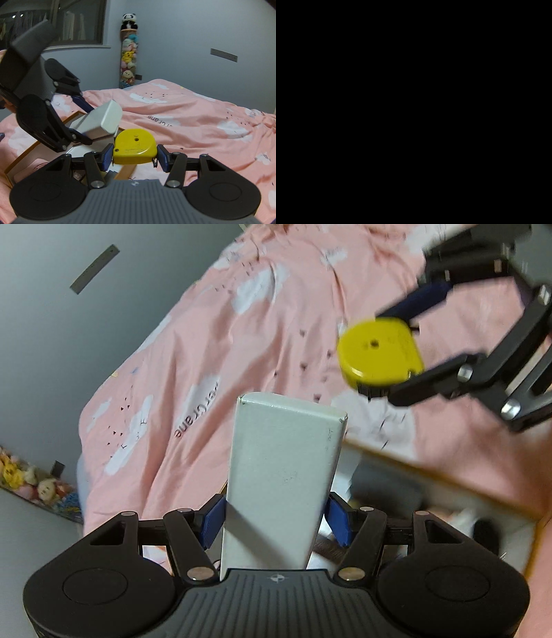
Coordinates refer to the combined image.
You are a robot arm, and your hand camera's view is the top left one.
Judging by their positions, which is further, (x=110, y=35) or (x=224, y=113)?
(x=110, y=35)

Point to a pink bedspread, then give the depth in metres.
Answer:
(198, 124), 0.511 metres

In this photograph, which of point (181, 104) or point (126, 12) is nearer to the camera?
point (181, 104)

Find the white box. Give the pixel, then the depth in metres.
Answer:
(102,123), 0.172 metres

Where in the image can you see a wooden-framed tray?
[22, 155]

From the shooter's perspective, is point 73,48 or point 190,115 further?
point 73,48

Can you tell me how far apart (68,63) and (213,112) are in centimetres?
149.9

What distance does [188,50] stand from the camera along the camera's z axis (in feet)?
5.13

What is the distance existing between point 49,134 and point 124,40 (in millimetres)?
2036

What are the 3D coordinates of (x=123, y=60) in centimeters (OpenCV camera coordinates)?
(-21.0, -88.8, 192.6)

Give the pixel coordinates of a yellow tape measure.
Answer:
[135,149]

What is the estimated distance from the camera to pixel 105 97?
0.66 meters

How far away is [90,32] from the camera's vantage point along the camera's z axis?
1.44 meters

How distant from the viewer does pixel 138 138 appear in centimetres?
13.8

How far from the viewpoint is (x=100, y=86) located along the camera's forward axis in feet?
6.07

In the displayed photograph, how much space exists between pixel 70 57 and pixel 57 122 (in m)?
1.47

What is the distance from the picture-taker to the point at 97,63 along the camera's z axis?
163.5cm

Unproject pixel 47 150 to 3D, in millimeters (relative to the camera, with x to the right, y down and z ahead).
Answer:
(-247, 97, 285)

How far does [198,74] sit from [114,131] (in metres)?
1.82

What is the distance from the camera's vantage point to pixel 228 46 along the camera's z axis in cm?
123.8

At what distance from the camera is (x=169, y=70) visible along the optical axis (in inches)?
72.01
